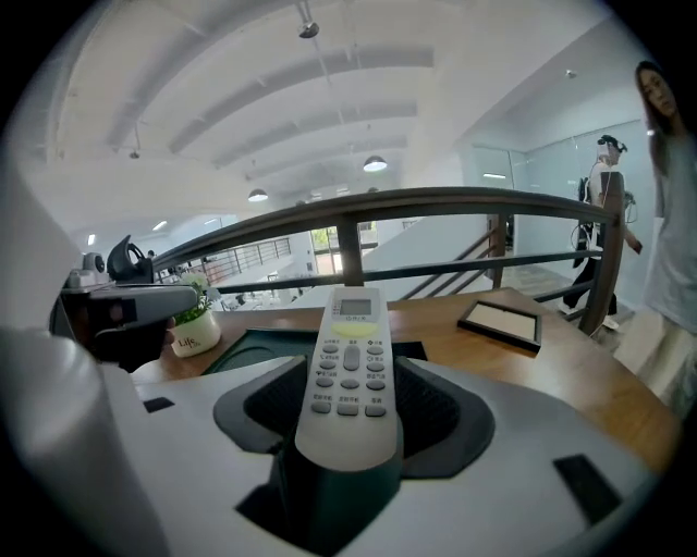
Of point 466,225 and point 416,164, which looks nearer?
point 466,225

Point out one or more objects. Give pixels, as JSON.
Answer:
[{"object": "remote control", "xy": [349, 381]}]

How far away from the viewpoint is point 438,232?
1.77 m

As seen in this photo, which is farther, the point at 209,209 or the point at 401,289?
the point at 209,209

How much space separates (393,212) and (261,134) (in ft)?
15.41

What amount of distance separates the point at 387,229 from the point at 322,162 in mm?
3515

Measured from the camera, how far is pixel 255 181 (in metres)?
4.77

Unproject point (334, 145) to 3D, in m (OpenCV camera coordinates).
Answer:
(-0.397, -3.779, 3.954)

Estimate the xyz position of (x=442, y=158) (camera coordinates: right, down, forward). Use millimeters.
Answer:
(1953, -2494, 2724)

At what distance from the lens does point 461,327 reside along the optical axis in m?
0.27

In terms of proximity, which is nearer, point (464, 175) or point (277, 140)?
point (464, 175)

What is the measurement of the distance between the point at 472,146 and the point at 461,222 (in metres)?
2.11

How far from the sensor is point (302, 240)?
287.59 inches

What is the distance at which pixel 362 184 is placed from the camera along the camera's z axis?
5.96 m

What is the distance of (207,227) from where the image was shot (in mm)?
5200

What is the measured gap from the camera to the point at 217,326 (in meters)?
0.34

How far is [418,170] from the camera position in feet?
12.84

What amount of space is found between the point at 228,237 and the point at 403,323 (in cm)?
60.5
